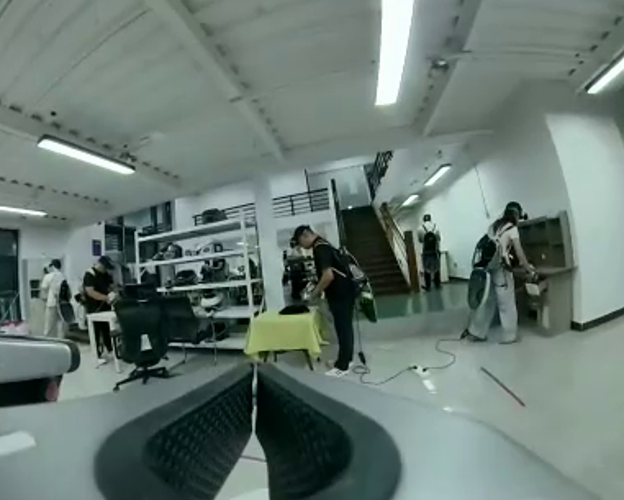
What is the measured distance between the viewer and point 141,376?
2.166m

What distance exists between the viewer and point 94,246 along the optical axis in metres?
4.167

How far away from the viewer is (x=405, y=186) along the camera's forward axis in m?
5.599

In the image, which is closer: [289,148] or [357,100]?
[357,100]

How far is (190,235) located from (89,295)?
1.876 meters

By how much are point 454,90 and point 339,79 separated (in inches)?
57.74

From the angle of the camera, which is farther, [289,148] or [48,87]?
[289,148]

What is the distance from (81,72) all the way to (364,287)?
3.420 meters

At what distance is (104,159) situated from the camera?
2014mm

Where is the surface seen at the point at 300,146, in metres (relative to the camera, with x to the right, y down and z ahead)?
(-0.139, -1.574, 3.642)

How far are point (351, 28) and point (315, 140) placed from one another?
6.219ft

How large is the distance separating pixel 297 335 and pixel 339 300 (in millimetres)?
563

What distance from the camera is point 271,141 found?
118.66 inches

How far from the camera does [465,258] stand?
4.824 m

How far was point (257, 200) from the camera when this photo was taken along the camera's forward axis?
12.293 feet

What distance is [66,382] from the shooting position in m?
1.918

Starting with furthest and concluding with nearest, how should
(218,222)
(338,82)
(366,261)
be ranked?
(366,261) > (218,222) > (338,82)

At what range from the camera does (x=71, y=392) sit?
1.735 meters

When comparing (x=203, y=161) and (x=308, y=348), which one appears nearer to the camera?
(x=308, y=348)

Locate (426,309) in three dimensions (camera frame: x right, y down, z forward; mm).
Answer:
(1712, 860, 3605)

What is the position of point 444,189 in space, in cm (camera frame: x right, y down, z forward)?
(290.1, -127.9, 519.1)

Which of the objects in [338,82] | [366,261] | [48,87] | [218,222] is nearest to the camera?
[48,87]

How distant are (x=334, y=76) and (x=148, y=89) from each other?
71.81 inches
